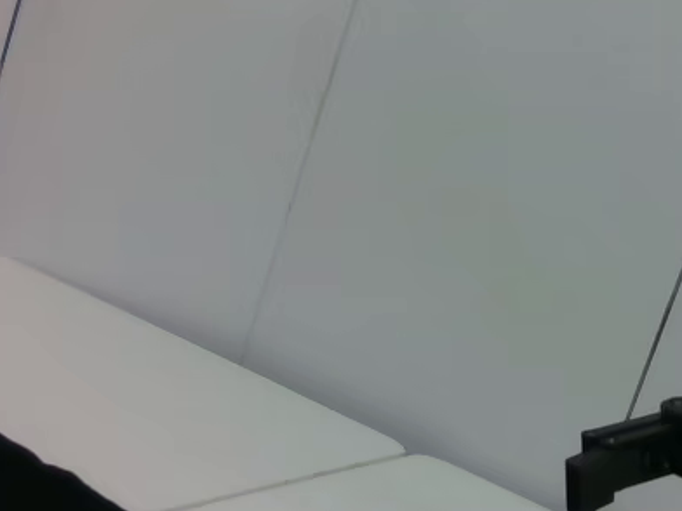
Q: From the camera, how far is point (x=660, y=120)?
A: About 35.4 inches
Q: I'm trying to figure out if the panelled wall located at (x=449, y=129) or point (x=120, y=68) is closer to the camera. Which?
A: The panelled wall located at (x=449, y=129)
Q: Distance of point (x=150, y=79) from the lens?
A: About 44.3 inches
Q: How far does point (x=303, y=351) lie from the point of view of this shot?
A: About 40.9 inches
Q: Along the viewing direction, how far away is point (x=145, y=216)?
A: About 44.3 inches
